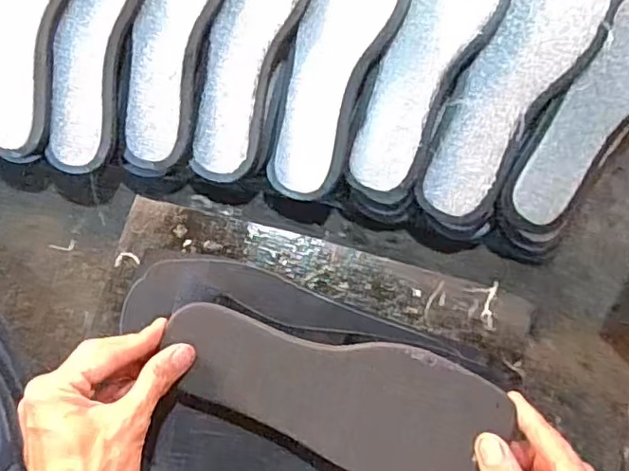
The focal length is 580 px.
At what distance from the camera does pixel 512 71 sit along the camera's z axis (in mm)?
474

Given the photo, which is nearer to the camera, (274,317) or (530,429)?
(530,429)

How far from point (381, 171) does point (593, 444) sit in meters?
0.287

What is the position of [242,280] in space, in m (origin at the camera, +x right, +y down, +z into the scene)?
(-0.060, 0.036, 0.471)

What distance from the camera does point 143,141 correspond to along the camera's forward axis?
47.5 cm

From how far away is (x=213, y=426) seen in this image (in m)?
0.451

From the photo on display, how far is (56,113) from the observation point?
0.465 meters

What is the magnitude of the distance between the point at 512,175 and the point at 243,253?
22.8 cm

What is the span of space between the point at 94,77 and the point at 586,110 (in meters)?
0.405

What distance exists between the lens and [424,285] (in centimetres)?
48.1

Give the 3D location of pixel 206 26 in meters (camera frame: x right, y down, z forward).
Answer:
(-0.090, -0.176, 0.464)

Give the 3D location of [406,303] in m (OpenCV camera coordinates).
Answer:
(0.070, 0.052, 0.476)

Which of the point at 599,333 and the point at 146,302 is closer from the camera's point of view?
the point at 146,302

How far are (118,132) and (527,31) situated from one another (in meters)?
0.344

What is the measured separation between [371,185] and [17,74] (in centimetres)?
31.3

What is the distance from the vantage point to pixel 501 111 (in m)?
0.478

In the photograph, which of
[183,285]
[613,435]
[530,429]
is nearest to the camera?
[530,429]

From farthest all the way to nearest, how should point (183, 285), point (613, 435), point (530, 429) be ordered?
point (613, 435) → point (183, 285) → point (530, 429)

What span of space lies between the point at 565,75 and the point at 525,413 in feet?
0.845

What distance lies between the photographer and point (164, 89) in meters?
0.466

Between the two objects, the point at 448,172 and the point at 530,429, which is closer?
the point at 530,429

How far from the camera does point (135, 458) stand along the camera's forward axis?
0.359 metres

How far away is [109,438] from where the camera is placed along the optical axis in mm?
352
